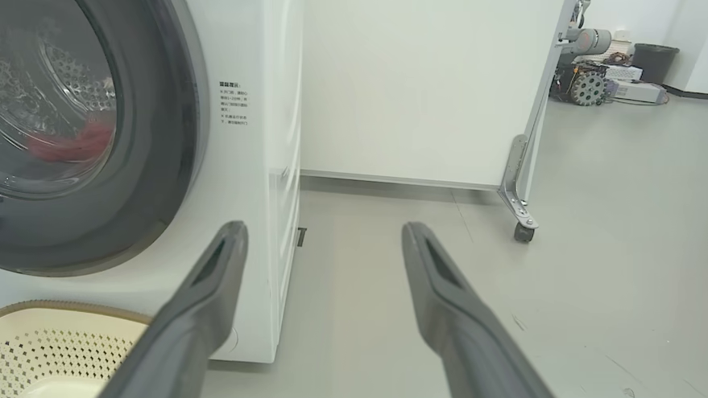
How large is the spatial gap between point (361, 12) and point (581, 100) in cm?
189.4

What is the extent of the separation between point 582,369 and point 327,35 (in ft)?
2.69

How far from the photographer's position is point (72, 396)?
51.3 cm

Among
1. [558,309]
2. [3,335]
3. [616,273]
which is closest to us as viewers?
[3,335]

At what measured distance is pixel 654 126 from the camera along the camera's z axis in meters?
2.00

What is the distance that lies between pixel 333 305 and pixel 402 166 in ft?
1.56

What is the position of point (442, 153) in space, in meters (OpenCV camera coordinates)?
(0.227, -0.120, 1.068)

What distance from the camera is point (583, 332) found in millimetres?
766

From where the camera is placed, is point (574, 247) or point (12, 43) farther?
point (574, 247)

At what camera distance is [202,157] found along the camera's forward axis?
0.40 metres

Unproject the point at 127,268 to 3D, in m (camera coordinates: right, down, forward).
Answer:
(-0.290, 0.090, 0.479)

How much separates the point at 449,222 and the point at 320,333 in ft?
1.66

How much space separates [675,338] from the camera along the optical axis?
30.47 inches

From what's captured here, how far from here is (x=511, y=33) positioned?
36.03 inches

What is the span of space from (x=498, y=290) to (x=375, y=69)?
561mm

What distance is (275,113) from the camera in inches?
17.06

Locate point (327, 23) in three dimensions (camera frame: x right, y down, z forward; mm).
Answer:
(-61, -400, 898)

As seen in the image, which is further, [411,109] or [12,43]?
[411,109]

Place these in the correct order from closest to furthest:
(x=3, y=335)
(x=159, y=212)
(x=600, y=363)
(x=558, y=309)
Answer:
(x=159, y=212) < (x=3, y=335) < (x=600, y=363) < (x=558, y=309)

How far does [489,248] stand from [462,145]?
0.27m

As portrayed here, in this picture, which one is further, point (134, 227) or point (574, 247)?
point (574, 247)

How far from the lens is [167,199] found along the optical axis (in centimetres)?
38.1

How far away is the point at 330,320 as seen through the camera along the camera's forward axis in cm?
71.0
